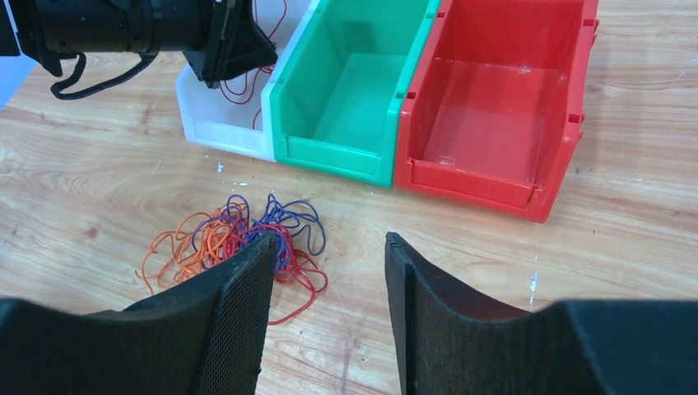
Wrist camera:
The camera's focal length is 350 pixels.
<question>Which side of the photo is the glossy red bin at <493, 115> not on, left or right?</question>
<answer>left</answer>
<question>If the glossy red bin at <493, 115> were pushed directly toward the centre of the photo, which way would it move in the image, left or right?</question>
<answer>left</answer>
